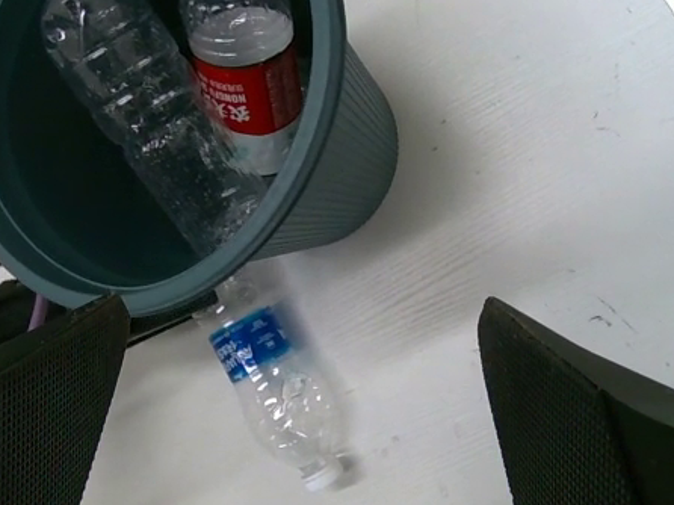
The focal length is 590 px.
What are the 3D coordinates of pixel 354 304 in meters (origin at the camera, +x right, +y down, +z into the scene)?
(0.014, 0.043, 0.496)

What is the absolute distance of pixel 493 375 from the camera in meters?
0.139

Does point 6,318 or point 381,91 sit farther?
point 381,91

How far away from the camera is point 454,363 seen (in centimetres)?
47.0

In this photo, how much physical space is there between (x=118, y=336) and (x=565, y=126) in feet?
1.272

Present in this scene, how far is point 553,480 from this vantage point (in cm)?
10.3

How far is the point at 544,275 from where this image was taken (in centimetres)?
44.7

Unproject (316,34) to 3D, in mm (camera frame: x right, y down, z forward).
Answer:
(-8, -89, 240)

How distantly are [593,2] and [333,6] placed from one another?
28.6 cm

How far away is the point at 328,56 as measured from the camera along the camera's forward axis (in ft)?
0.778

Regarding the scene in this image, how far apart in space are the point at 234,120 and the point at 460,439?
0.297 metres

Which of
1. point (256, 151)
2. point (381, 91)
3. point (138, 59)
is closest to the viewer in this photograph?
point (138, 59)

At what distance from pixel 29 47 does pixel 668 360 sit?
0.466 m

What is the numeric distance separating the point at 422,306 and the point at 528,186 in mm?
123

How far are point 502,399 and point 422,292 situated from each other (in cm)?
34.6

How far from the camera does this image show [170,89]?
0.330 meters

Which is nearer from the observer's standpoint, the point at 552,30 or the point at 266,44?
the point at 266,44

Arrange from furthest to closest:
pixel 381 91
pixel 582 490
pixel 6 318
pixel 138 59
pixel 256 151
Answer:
pixel 381 91
pixel 6 318
pixel 256 151
pixel 138 59
pixel 582 490

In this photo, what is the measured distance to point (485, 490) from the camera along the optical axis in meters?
0.462

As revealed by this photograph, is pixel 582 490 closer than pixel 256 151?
Yes

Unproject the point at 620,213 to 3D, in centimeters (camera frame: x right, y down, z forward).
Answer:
(20.5, -2.8, 42.9)

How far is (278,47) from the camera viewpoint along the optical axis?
0.338 m

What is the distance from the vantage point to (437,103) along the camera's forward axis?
47.2 cm
